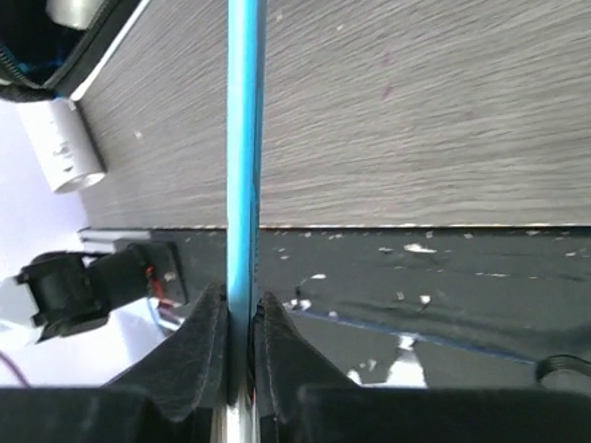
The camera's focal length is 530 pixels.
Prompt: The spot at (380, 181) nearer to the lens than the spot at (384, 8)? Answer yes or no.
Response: No

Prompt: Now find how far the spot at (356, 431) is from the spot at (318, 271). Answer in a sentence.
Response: The Euclidean distance from the spot at (318, 271) to the spot at (356, 431) measures 31.9 cm.

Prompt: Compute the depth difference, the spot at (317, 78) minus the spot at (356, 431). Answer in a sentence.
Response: The difference in camera distance, the spot at (317, 78) minus the spot at (356, 431), is 25.9 cm.

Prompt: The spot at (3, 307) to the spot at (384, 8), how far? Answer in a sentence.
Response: A straight line from the spot at (3, 307) to the spot at (384, 8) would be 42.9 cm long.

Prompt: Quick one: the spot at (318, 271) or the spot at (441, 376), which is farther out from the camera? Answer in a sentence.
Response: Between the spot at (441, 376) and the spot at (318, 271), the object deeper in the scene is the spot at (318, 271).

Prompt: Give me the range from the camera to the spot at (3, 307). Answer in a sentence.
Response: The camera is separated from the spot at (3, 307) by 47.1 cm.

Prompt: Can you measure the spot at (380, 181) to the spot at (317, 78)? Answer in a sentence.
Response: A straight line from the spot at (380, 181) to the spot at (317, 78) would be 6.7 cm long.

